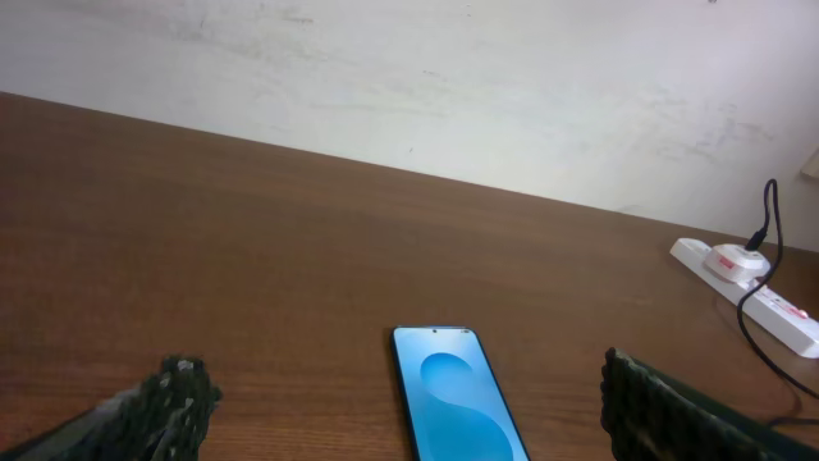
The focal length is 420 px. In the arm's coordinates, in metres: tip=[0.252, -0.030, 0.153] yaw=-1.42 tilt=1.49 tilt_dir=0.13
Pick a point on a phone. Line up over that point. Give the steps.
Phone: pixel (462, 423)
Spot straight below the gripper: below the image
Offset right in the image ≈ 0.080 m
Offset up in the image ≈ 0.109 m
Image right, in the arm's axes = (cos(yaw), sin(yaw)) = (cos(-1.42), sin(-1.42)) = (0.150, -0.989)
Image up, in the arm's axes = (-sin(yaw), cos(yaw)) = (0.989, 0.150)
Move = offset right × image right + offset up × image up = 0.080 × (0.150, -0.989) + 0.109 × (0.989, 0.150) = (0.120, -0.063) m
Target = tip + move = (0.252, -0.030) + (0.120, -0.063) = (0.372, -0.093) m
Length of the move = √(0.120² + (-0.063)²) = 0.136 m
Lined up to begin with (within 0.02 m)? 0.136 ≥ 0.02, so no
